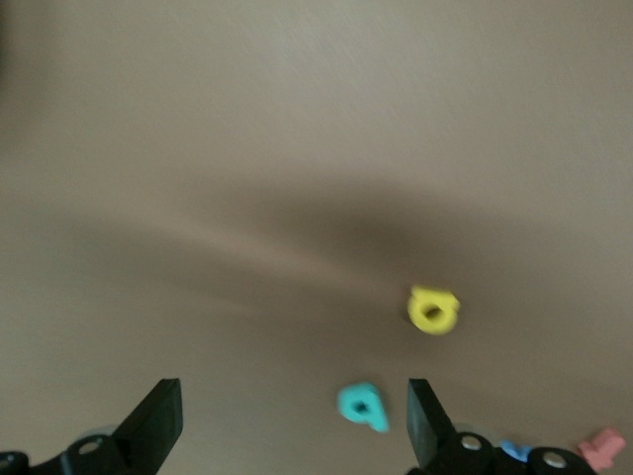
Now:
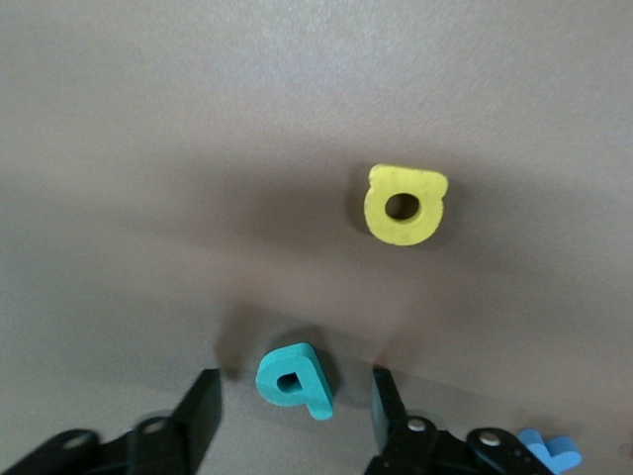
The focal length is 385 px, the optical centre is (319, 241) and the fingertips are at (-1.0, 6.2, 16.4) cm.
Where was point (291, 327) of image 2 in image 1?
[362, 374]
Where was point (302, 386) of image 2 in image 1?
[368, 410]
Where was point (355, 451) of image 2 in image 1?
[400, 455]
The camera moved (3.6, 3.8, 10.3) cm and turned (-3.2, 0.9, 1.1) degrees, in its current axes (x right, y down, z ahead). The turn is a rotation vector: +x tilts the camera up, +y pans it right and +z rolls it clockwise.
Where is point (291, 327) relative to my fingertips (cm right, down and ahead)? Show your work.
Same point in image 1: (362, 374)
Lens distortion: small
Without the rotation = (362, 374) rotated by (3.2, -0.9, -1.1) degrees = (357, 349)
Shift in x = 357 - 291 = 66 px
Pixels from centre = 357 - 319 = 38 px
Depth = (focal length · move right - pixels from centre · move ahead) / shift = (385 · 3.6 - 38 · 10.3) / 66 = (1386 - 391.4) / 66 = 994.6 / 66 = 15.1 cm
Right of the camera = (x - centre x) · depth / focal length = (291 - 319) · 15.1 / 385 = -1.1 cm
Down from the camera = (y - centre y) · depth / focal length = (327 - 241) · 15.1 / 385 = 3.4 cm
Offset = (right, down, depth) - fingertips = (-1.1, 3.4, 15.1) - (-1.0, 6.2, 16.4) = (-0.1, -2.8, -1.3) cm
Between the fingers? no
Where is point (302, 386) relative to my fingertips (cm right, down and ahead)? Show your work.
Same point in image 1: (368, 410)
Lens distortion: small
Without the rotation = (368, 410) rotated by (3.2, -0.9, -1.1) degrees = (364, 384)
Shift in x = 364 - 302 = 62 px
Pixels from centre = 364 - 319 = 45 px
Depth = (focal length · move right - pixels from centre · move ahead) / shift = (385 · 3.6 - 45 · 10.3) / 62 = (1386 - 463.5) / 62 = 922.5 / 62 = 14.9 cm
Right of the camera = (x - centre x) · depth / focal length = (302 - 319) · 14.9 / 385 = -0.7 cm
Down from the camera = (y - centre y) · depth / focal length = (386 - 241) · 14.9 / 385 = 5.6 cm
Offset = (right, down, depth) - fingertips = (-0.7, 5.6, 14.9) - (-1.0, 6.2, 16.4) = (0.3, -0.6, -1.5) cm
Between the fingers? yes
